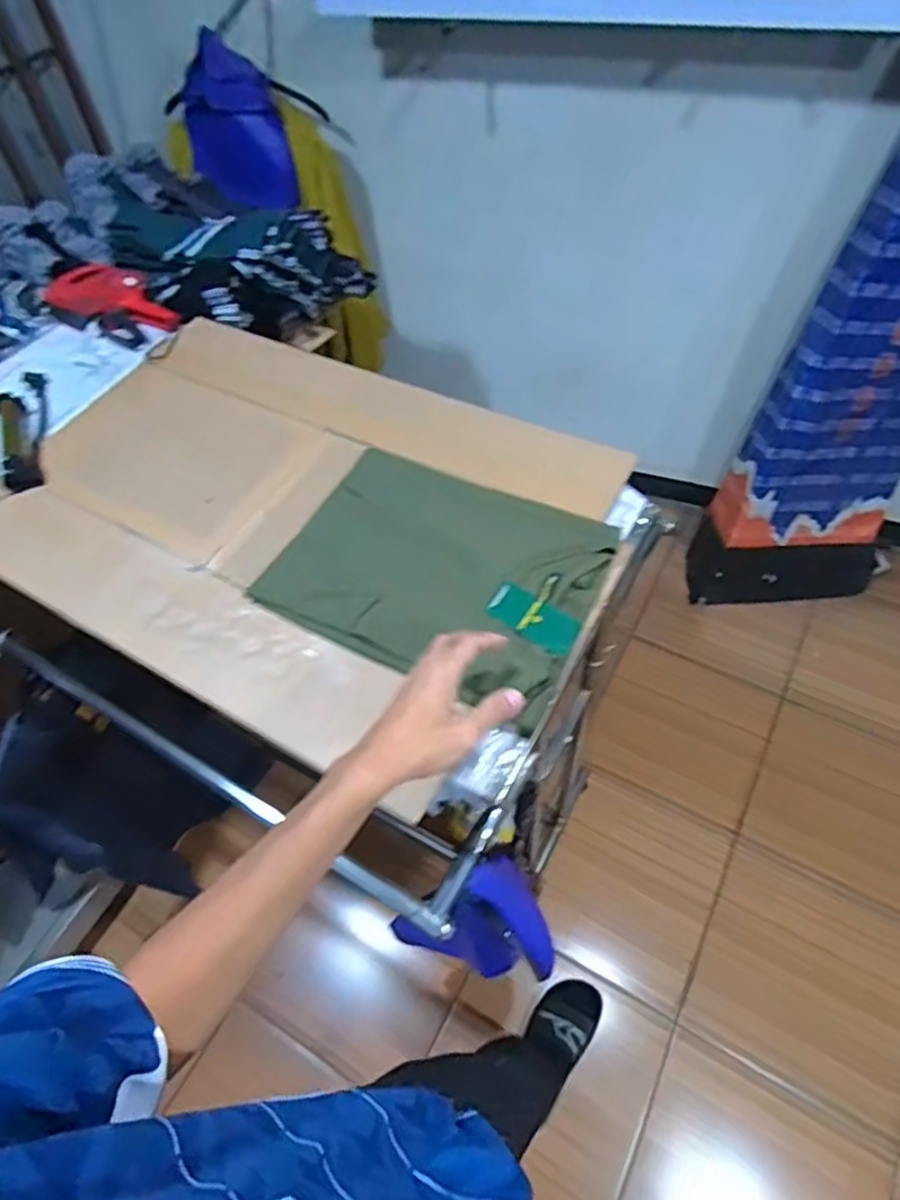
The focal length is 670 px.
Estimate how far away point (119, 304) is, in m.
1.10
